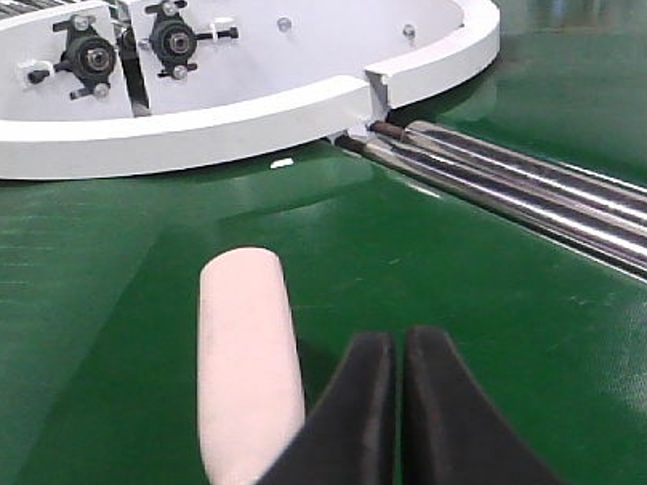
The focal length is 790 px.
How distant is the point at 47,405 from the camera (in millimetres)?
391

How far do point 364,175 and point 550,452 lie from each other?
11.71 inches

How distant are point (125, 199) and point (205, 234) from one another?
90 millimetres

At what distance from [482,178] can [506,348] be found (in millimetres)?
202

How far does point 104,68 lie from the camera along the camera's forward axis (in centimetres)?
103.0

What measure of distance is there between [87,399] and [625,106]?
1.625ft

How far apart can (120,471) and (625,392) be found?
0.22 m

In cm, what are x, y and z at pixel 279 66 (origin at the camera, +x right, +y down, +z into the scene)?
(-6.3, -25.3, 113.0)

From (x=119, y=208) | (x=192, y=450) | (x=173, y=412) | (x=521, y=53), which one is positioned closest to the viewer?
(x=192, y=450)

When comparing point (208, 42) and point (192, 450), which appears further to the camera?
point (208, 42)

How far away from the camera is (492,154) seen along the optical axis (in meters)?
0.60

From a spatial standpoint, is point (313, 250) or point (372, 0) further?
point (372, 0)

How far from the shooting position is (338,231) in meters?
0.51

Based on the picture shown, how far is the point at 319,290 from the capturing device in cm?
45.3

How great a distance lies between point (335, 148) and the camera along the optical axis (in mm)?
634

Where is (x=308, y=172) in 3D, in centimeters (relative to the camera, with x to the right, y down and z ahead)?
(-1.1, -5.3, 59.7)

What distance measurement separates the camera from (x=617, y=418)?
1.104 ft

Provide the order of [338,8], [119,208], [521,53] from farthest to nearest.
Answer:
[338,8], [521,53], [119,208]

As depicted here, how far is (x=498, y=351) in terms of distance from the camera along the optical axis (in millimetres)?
385

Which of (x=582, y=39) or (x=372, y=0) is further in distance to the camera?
(x=372, y=0)

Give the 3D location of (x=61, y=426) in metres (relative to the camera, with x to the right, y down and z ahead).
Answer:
(-0.117, 0.082, 0.376)

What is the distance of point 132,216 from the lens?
557 mm

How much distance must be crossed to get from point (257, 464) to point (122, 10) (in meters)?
0.92
